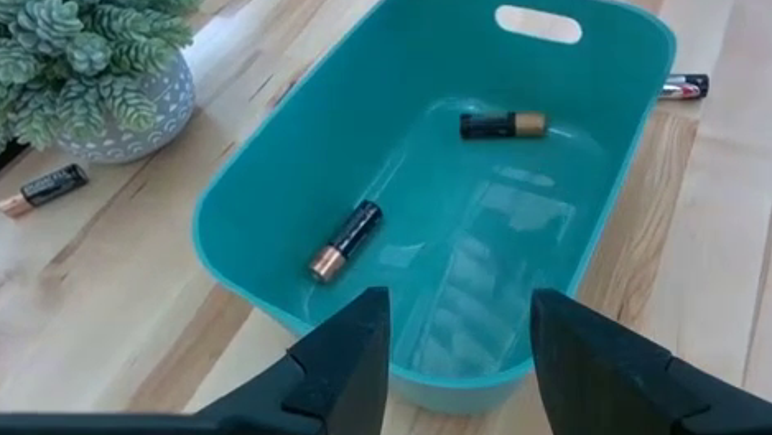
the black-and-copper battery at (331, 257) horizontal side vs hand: left
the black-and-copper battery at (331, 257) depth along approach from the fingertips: 15 cm
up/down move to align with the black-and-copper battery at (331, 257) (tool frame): down 5 cm
